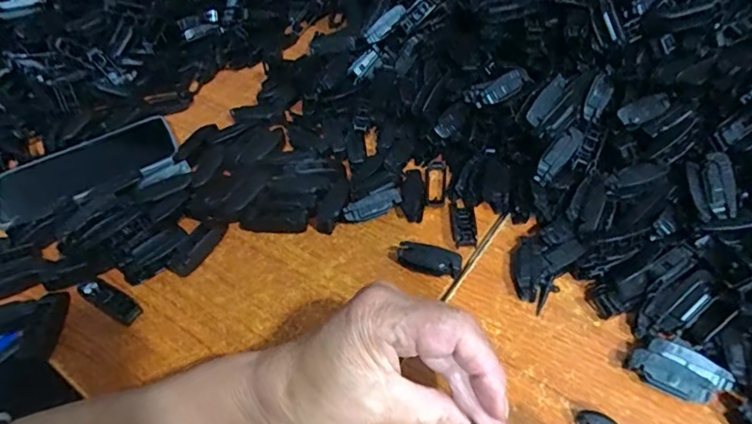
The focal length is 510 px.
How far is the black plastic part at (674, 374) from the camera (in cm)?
31.6
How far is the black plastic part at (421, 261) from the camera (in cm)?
38.8
